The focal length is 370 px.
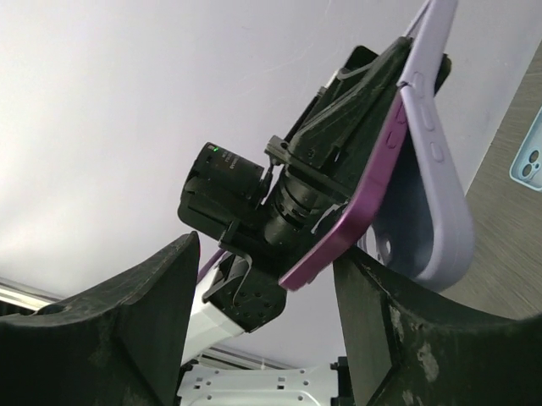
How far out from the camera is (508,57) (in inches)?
22.88

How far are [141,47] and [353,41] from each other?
35.5 cm

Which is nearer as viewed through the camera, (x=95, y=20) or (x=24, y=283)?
(x=95, y=20)

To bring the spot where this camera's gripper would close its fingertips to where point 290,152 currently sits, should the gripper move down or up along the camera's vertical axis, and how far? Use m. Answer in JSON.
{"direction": "up", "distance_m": 0.046}

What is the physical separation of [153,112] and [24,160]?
27.5 centimetres

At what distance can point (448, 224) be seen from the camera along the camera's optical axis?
0.348 feet

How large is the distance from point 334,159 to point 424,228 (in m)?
0.10

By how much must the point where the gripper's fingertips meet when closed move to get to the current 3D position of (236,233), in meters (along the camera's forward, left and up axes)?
(0.161, 0.026, -0.009)

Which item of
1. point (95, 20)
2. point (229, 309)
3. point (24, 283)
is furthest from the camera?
point (24, 283)

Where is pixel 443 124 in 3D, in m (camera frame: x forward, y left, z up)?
(0.620, -0.294, 0.133)

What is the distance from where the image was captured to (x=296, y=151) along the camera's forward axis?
0.21 meters

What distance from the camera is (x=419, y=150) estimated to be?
0.11m

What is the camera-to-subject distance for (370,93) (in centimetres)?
16.8

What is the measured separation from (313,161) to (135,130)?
1.773 ft

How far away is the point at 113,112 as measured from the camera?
653 mm

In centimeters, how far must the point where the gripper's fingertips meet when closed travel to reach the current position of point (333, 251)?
3.9

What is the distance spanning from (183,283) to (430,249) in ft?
0.26

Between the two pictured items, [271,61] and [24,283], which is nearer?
[271,61]

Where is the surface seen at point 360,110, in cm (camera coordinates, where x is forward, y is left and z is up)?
(17.5, -4.3, 4.4)

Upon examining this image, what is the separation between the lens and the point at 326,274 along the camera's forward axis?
2.359 feet

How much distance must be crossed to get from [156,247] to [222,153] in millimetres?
483

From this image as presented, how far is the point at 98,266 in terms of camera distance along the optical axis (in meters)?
0.76

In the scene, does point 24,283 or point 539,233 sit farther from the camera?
point 24,283

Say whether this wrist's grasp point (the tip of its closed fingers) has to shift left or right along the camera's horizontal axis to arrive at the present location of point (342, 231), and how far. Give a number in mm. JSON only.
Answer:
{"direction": "right", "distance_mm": 24}

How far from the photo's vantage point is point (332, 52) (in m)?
0.60

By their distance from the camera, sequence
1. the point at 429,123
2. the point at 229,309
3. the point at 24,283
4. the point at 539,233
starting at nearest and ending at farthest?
the point at 429,123 → the point at 229,309 → the point at 539,233 → the point at 24,283

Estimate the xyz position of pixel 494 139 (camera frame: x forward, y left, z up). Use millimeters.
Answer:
(540, -333, 95)
